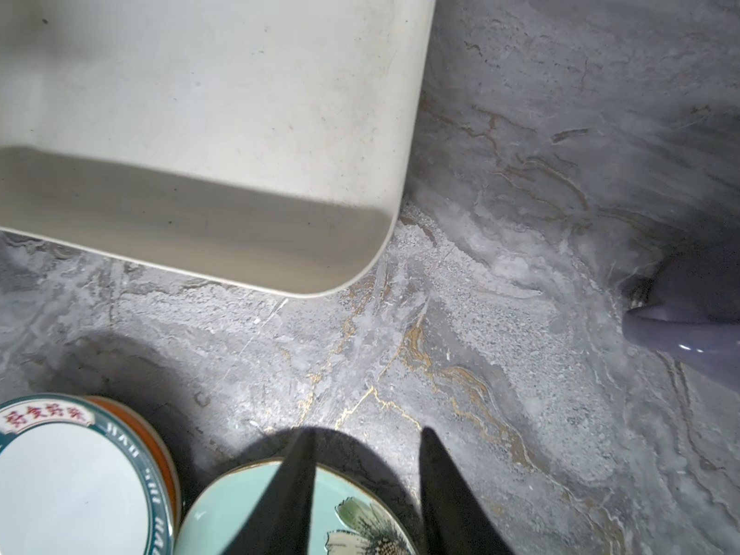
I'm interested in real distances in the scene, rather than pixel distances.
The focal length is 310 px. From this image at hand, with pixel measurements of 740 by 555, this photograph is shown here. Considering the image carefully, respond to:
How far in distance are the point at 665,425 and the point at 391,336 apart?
19.0 cm

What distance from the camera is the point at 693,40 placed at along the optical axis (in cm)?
20.1

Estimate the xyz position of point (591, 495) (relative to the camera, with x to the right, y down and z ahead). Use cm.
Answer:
(15.3, 14.0, 21.8)

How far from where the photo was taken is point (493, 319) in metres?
0.221

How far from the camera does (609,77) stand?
0.682 feet

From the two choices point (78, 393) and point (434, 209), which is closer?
point (434, 209)

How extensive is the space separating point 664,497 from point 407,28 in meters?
0.351

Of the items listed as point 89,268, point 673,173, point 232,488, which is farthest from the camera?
point 89,268

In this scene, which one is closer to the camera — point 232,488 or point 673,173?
point 673,173

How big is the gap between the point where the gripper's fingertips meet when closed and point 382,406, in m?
0.146

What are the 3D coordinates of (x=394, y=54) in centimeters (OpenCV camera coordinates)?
(1.8, -15.3, 22.4)

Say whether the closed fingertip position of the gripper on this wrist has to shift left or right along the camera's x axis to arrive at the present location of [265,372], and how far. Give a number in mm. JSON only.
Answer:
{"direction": "left", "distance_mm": 82}

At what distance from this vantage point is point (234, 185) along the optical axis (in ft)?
0.801

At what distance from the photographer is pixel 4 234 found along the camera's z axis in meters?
0.279

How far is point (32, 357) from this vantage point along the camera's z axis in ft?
0.914

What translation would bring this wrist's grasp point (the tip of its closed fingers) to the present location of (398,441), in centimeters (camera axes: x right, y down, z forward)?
(2.3, 6.6, 14.0)

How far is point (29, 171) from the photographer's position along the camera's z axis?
0.893 feet

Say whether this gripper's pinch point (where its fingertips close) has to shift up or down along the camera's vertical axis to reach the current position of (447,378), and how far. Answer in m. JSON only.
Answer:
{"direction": "down", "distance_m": 0.020}

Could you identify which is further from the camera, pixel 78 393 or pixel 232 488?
pixel 78 393

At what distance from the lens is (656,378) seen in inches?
8.28

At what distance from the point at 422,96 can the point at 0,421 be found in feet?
1.247

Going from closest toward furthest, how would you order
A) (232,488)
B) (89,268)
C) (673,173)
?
(673,173), (232,488), (89,268)

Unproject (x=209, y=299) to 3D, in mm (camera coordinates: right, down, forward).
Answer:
(-130, 17, 251)

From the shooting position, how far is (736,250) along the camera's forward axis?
0.538 ft

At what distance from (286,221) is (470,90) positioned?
0.531 ft

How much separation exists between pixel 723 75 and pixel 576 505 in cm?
28.3

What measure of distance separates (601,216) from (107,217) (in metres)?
0.382
